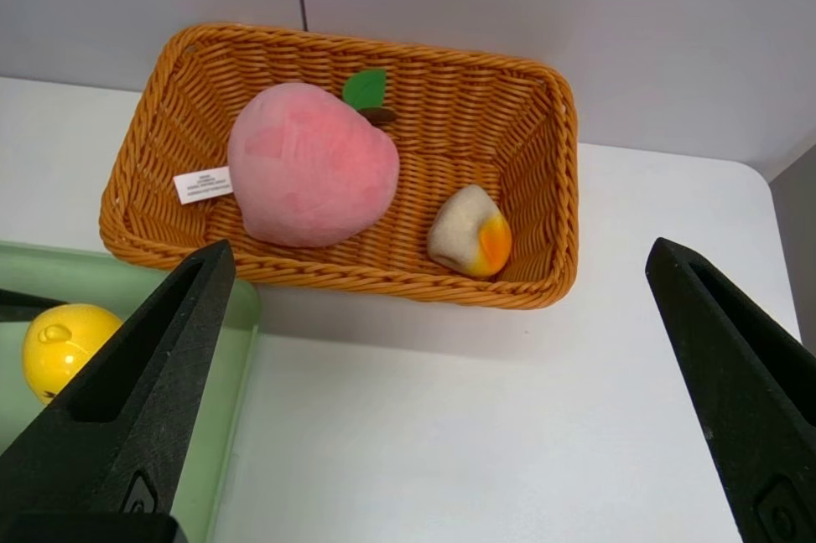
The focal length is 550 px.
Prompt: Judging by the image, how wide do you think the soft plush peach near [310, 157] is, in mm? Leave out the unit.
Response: 116

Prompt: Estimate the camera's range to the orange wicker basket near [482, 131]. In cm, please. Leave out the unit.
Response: 43.6

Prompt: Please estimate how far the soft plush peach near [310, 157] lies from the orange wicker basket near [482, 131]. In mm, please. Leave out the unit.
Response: 159

